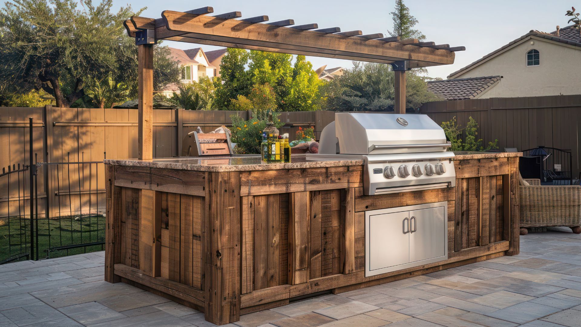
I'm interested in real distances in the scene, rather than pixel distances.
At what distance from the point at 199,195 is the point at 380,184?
141 cm

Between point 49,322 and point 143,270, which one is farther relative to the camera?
point 143,270

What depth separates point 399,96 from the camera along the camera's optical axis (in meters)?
6.30

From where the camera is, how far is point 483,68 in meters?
21.0

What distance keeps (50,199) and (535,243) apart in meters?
7.26

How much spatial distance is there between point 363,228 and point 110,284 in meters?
2.12

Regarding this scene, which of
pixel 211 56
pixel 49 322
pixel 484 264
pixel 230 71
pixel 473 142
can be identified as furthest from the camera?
pixel 211 56

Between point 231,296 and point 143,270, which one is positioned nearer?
point 231,296

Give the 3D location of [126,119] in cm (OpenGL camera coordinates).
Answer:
(-301, 81, -941)

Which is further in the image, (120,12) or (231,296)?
(120,12)

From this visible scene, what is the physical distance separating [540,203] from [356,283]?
11.5 ft

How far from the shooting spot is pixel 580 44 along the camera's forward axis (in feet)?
57.2

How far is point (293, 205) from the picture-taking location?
3.56 meters

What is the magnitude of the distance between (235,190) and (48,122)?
6461 millimetres

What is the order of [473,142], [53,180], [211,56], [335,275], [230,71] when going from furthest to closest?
[211,56], [230,71], [473,142], [53,180], [335,275]

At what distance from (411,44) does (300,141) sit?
6.53 ft

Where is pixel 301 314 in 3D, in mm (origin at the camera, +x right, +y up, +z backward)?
(73, -1005, -3412)

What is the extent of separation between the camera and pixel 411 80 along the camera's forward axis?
1914cm

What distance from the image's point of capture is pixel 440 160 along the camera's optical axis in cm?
441

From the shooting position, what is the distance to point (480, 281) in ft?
14.0

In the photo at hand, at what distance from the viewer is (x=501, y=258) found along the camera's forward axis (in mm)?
5168

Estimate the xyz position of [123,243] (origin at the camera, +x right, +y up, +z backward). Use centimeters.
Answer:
(-139, -66, -426)

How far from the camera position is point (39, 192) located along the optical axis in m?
8.34
